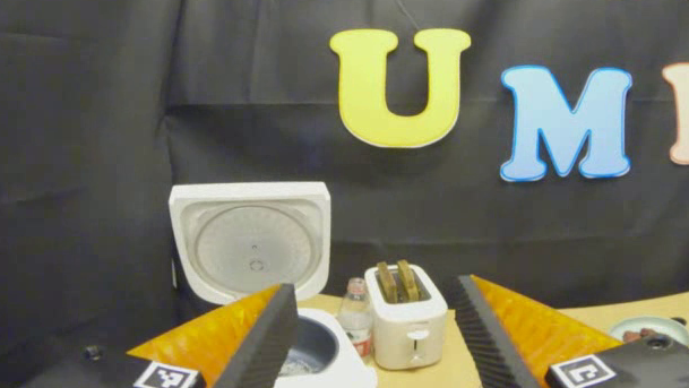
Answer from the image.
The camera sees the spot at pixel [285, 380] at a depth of 41.6 centimetres.
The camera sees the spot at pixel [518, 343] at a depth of 9.9 centimetres.
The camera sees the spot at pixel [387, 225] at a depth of 94.1 centimetres.
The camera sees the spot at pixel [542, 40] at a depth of 73.4 centimetres.
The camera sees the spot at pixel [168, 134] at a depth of 105.5 centimetres.
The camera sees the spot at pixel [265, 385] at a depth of 10.9 centimetres.
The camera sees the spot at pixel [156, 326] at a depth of 99.4 centimetres.
